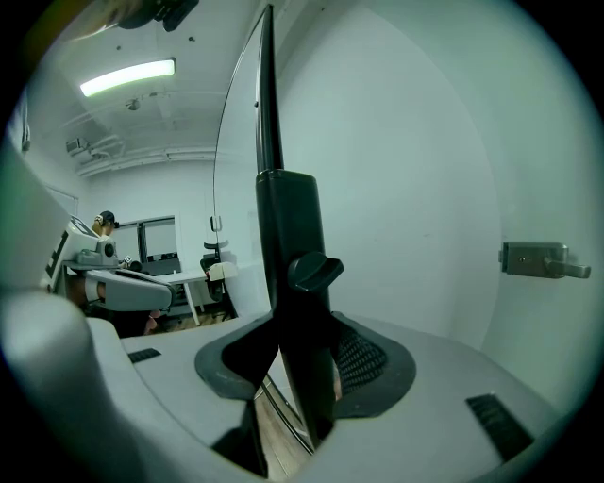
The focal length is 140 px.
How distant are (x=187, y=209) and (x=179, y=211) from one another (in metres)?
0.146

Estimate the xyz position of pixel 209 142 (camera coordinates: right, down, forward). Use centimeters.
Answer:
(-171.1, -177.6, 203.7)

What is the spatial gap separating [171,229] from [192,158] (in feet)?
4.443

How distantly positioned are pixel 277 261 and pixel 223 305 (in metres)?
2.726

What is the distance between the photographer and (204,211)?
223.8 centimetres

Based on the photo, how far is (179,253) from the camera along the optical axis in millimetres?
2021

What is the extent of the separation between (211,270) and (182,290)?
210.5 cm

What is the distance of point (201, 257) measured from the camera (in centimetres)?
218.9

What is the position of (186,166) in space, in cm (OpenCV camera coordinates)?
(-220.3, -138.0, 206.1)

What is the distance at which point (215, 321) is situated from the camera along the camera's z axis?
1.763 metres

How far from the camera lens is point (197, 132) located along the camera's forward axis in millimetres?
1922

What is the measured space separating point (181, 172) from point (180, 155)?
31.8 centimetres

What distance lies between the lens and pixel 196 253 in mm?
2156

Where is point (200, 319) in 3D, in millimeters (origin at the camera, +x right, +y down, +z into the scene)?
(-1612, 1251, 1776)

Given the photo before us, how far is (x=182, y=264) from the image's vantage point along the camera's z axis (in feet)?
6.662

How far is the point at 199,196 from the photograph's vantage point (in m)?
2.198

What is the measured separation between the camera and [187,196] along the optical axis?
209.8cm
